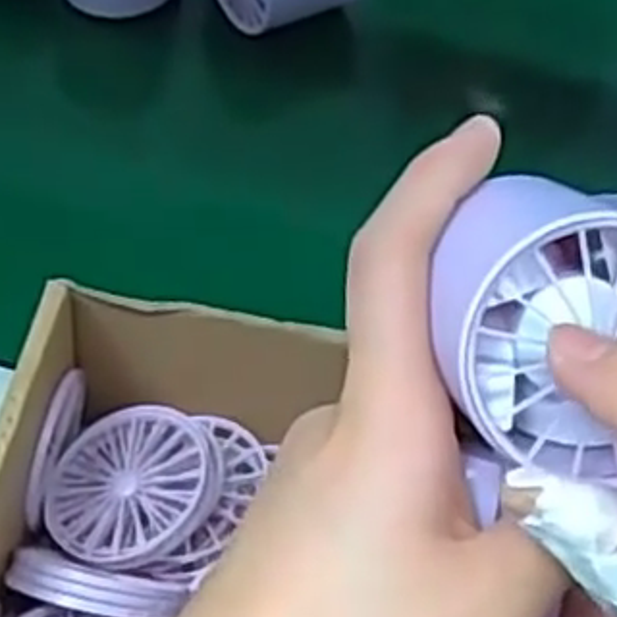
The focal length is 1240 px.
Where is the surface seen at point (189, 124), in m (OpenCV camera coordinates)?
(-0.057, -0.089, 0.600)

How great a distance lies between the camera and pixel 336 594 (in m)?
0.235

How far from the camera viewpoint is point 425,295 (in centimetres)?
26.0

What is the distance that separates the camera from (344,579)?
0.236 metres

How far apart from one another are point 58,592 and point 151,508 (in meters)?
0.039

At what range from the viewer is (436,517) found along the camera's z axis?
243 mm

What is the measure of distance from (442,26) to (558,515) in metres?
0.825

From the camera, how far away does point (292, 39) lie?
58.3 cm

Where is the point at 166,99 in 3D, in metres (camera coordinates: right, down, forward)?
(-0.068, -0.101, 0.599)

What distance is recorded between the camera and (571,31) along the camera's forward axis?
1.007 m

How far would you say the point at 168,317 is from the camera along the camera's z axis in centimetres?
36.4

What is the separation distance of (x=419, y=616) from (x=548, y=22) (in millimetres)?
848

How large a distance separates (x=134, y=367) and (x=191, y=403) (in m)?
0.022

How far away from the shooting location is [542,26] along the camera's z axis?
1012 mm

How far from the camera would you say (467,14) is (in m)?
1.016

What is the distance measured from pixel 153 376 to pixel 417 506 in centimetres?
16.3

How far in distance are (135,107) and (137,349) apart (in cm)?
25.1

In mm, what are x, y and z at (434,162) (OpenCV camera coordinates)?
(28, -32, 274)
